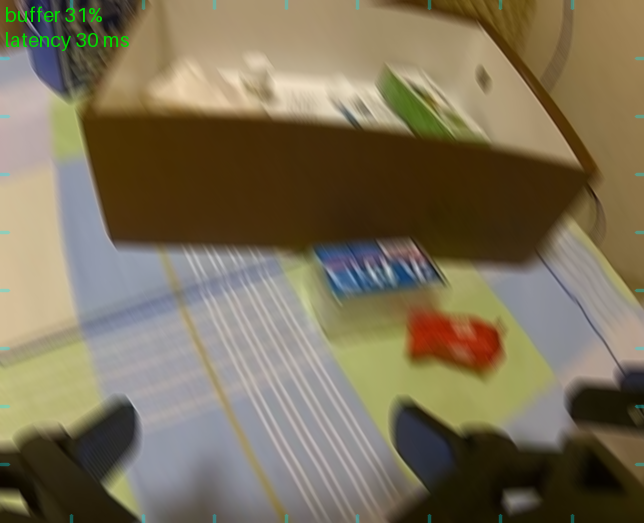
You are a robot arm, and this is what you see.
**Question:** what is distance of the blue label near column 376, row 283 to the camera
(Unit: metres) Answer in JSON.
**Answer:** {"result_m": 0.281}

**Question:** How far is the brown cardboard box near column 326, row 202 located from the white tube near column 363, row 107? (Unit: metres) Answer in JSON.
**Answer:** {"result_m": 0.181}

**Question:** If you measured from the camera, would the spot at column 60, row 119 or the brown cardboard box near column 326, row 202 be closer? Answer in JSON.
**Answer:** {"result": "brown cardboard box near column 326, row 202"}

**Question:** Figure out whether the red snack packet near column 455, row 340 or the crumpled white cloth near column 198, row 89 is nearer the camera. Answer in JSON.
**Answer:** {"result": "red snack packet"}

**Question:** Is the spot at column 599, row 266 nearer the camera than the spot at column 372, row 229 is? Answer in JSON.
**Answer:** {"result": false}

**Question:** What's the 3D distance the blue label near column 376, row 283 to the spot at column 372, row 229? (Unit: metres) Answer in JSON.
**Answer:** {"result_m": 0.049}

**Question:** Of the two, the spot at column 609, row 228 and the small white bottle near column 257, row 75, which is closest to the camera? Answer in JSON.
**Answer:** {"result": "small white bottle near column 257, row 75"}

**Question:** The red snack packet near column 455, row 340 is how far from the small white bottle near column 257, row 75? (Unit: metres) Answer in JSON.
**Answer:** {"result_m": 0.290}

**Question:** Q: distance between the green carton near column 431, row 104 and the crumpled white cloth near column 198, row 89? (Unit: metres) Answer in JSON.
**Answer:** {"result_m": 0.222}

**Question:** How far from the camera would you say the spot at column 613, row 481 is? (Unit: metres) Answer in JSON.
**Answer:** {"result_m": 0.070}

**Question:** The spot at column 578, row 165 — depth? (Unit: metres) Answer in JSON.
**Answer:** {"result_m": 0.301}

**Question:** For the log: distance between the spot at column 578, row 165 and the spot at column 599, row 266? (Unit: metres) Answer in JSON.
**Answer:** {"result_m": 0.147}

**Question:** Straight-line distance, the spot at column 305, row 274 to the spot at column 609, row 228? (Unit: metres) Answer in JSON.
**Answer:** {"result_m": 0.779}

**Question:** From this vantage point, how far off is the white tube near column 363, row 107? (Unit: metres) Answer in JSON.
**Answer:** {"result_m": 0.427}

